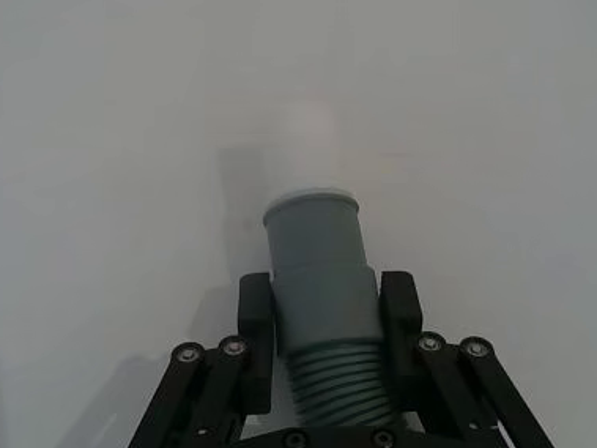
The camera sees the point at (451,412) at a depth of 4.9 in.
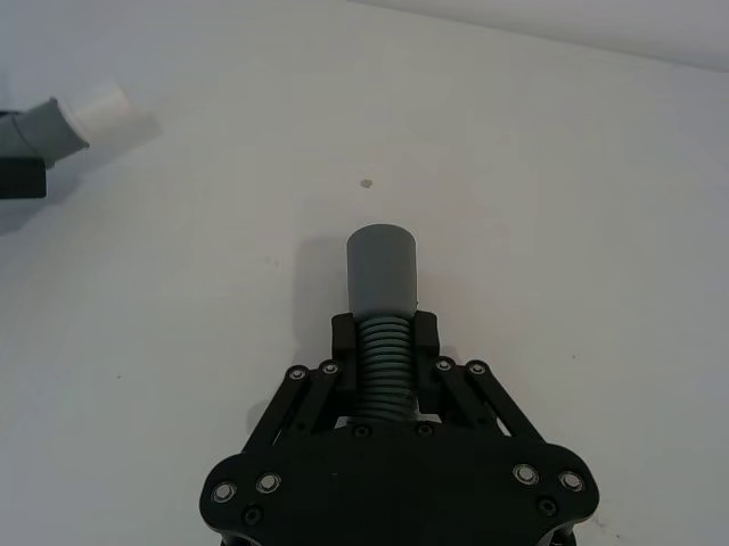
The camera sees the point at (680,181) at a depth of 9.1 in.
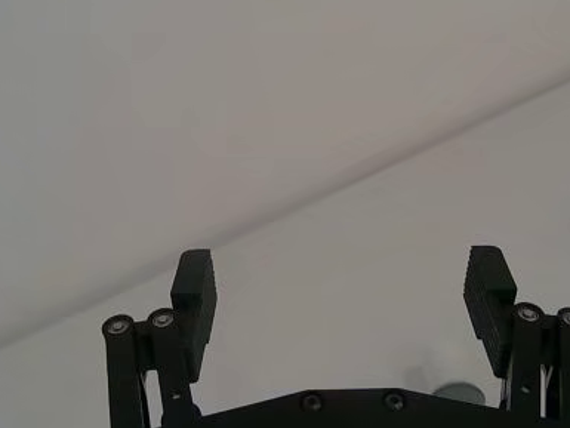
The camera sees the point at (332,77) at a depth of 17.5 in.
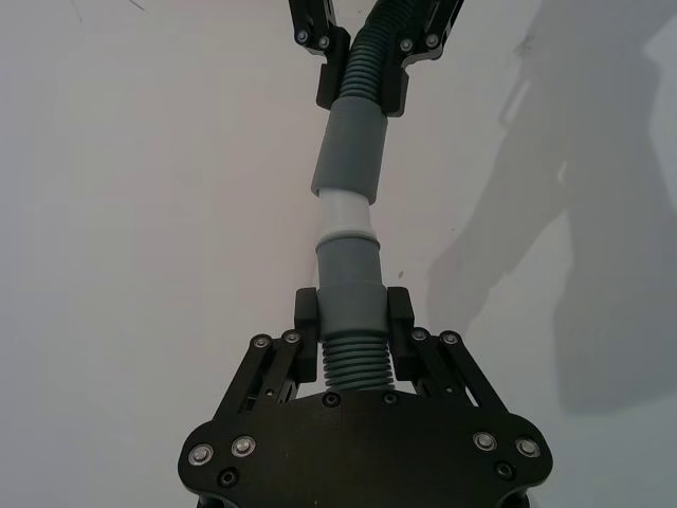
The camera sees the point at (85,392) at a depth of 12.7 in.
